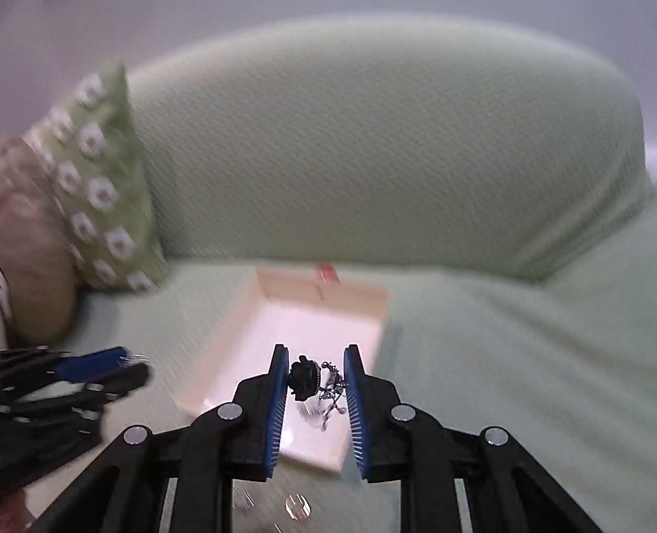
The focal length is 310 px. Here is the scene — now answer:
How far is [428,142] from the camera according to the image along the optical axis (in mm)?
345

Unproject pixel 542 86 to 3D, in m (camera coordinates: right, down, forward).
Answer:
(0.268, -0.223, 0.273)

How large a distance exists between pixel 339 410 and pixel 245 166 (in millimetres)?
334

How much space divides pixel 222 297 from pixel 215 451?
387 millimetres

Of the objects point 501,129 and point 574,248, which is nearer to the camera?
point 501,129

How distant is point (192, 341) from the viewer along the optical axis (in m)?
0.37

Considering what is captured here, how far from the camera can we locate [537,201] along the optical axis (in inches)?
13.26

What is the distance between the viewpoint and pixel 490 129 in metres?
0.32

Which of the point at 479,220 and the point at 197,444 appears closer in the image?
the point at 197,444

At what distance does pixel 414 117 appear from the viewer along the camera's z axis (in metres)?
0.34

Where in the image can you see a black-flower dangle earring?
(315, 382)

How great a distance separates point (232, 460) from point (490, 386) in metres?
0.29

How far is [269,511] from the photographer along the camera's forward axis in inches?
8.44

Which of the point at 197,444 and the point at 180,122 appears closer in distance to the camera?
the point at 197,444

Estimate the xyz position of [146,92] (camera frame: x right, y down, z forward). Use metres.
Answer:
(-0.288, -0.283, 0.383)

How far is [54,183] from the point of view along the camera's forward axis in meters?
0.33

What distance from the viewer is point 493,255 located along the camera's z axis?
0.39m

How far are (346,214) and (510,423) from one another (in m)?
0.32
